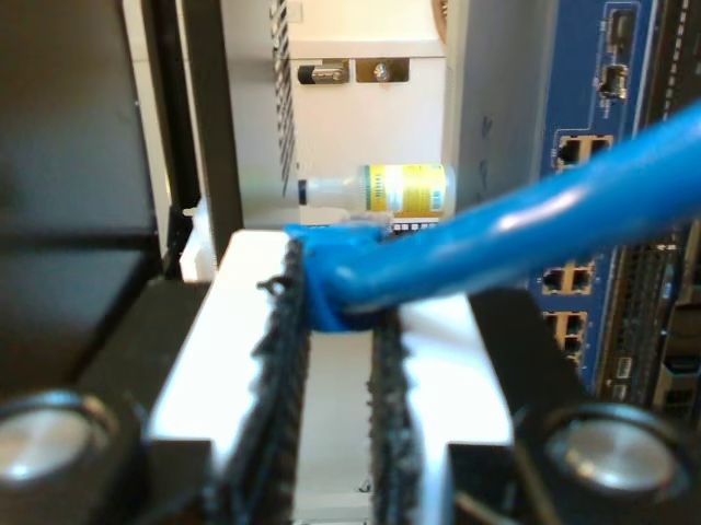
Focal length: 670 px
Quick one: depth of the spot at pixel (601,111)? Approx. 12.4 inches
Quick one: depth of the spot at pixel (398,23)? Approx. 133.5 inches
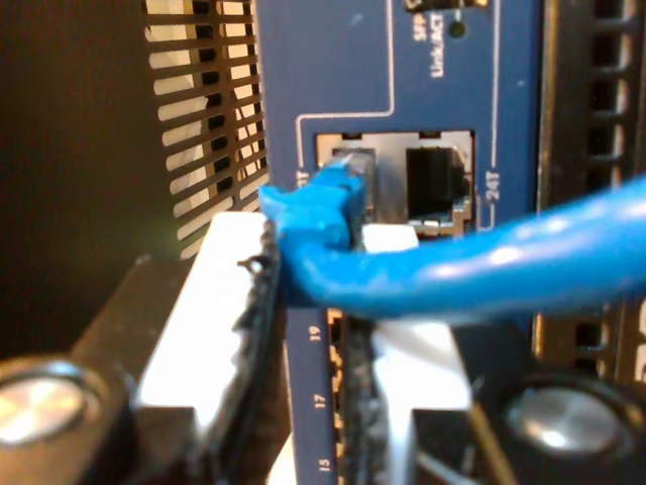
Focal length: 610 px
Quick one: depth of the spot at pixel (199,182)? Approx. 14.9 inches
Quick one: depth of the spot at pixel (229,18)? Approx. 16.4 inches
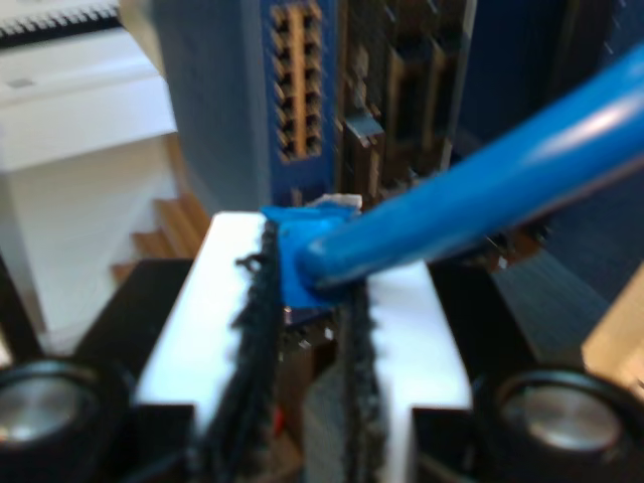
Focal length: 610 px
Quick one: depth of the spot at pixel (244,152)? Approx. 16.6 inches
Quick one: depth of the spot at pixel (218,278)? Approx. 3.5 inches
